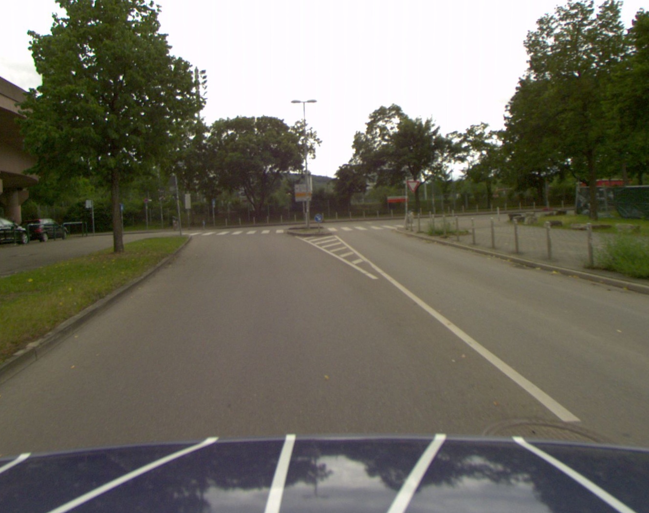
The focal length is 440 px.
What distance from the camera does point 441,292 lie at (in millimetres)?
8765

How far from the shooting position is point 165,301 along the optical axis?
833 cm

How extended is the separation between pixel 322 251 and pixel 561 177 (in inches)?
1896

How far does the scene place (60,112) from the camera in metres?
11.1

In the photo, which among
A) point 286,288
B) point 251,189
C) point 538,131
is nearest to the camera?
point 286,288

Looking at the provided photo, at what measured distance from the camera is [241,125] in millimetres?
48542

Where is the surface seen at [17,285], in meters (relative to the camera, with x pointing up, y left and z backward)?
(-0.61, 6.47, -8.92)

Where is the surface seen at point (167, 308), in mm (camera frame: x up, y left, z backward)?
(-906, 2824, -7808)

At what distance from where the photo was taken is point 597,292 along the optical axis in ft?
27.7

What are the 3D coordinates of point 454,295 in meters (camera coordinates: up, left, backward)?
(-0.69, -2.31, -8.39)

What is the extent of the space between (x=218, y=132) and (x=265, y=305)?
4620 centimetres

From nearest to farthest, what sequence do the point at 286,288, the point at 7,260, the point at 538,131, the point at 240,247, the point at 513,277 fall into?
the point at 286,288, the point at 513,277, the point at 7,260, the point at 240,247, the point at 538,131

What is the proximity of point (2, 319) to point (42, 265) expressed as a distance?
348 inches

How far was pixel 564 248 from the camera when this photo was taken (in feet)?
48.0

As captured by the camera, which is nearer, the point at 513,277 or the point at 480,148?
the point at 513,277

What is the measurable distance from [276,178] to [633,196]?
38.1 m

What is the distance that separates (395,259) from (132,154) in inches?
378

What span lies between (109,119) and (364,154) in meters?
45.9

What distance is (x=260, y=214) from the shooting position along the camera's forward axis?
53860mm

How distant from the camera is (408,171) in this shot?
174 feet

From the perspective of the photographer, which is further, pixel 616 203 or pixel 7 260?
pixel 616 203

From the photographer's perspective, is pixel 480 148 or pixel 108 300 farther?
pixel 480 148

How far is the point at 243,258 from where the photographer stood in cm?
1506
